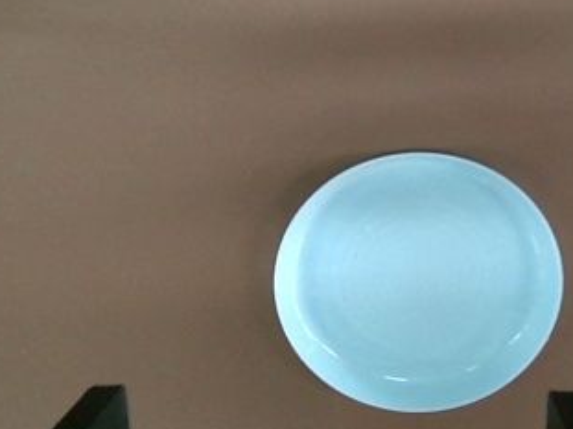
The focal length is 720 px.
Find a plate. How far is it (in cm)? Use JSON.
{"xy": [417, 280], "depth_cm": 47.3}
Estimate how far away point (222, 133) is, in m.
0.446
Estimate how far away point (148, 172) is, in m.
0.454
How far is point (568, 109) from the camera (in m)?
0.438
